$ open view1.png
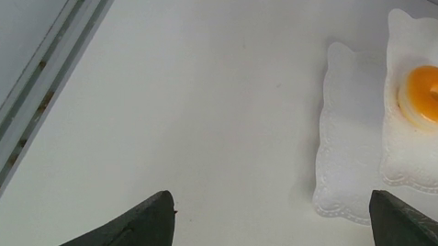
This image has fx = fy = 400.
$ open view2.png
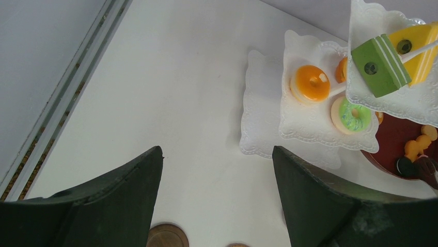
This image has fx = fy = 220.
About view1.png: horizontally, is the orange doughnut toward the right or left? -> right
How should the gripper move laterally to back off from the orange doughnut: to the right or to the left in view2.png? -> left
